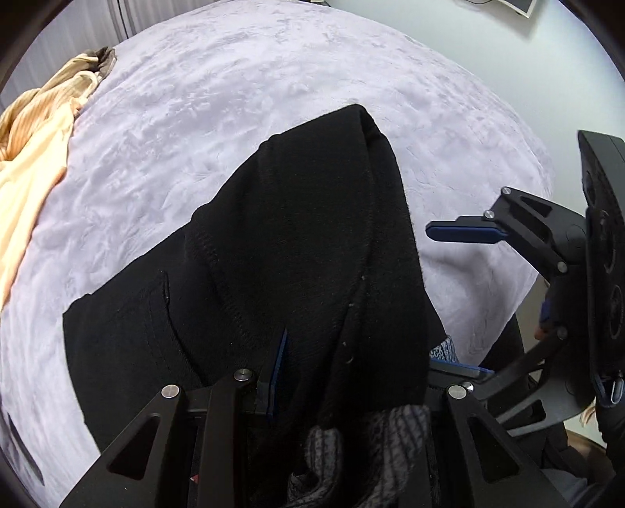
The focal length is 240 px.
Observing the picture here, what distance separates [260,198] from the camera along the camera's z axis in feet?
0.447

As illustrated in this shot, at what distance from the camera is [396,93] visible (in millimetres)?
267

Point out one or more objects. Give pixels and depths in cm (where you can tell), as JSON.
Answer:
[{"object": "black pants", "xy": [297, 250], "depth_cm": 12.5}, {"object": "bed", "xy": [273, 90], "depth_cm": 26.4}, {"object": "cream garment", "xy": [27, 172]}]

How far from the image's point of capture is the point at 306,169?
132mm

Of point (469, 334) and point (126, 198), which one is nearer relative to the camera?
point (469, 334)

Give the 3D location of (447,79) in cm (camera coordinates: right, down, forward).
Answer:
(26.2, -36.6, 31.3)

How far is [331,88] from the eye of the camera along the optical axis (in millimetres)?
266

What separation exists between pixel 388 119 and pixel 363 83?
0.315 feet

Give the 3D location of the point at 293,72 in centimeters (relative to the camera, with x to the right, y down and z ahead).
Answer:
(-3.1, -29.6, 28.2)

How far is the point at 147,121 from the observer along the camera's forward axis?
24.9 centimetres

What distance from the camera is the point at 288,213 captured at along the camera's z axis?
130 millimetres

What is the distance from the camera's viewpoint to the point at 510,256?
0.651 ft

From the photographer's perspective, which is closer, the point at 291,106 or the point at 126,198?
the point at 126,198

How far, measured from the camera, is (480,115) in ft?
0.892

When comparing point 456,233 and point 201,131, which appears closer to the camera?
point 456,233

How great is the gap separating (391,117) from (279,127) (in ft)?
0.450

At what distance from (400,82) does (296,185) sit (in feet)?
1.048

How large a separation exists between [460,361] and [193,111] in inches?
16.78
